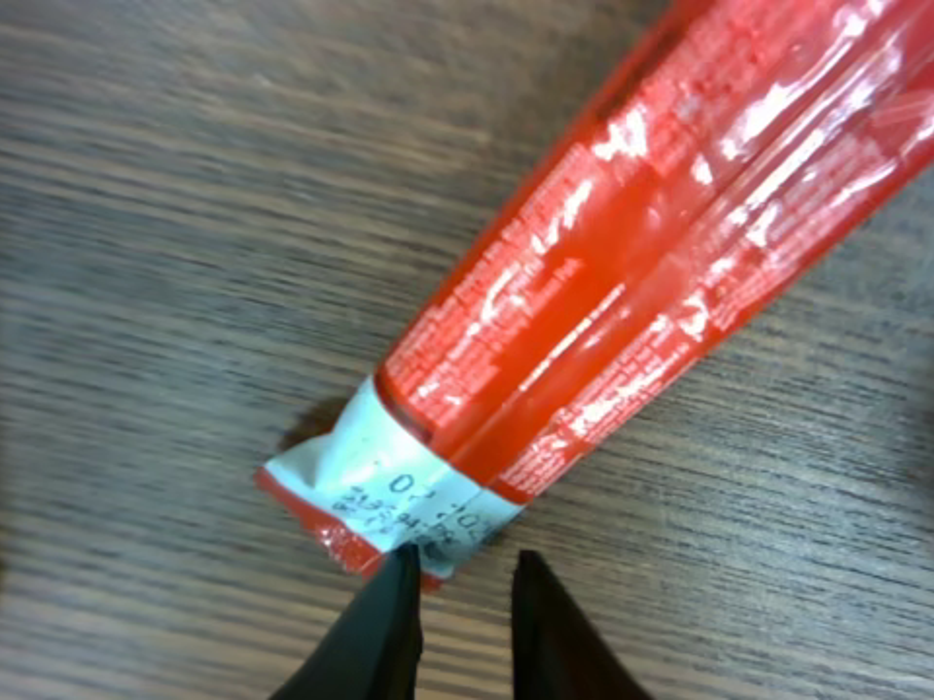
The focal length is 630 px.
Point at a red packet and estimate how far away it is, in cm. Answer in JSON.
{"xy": [779, 105], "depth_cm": 5.9}
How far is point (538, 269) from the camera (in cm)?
7.0
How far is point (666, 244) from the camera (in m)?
0.066
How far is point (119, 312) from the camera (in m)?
0.089
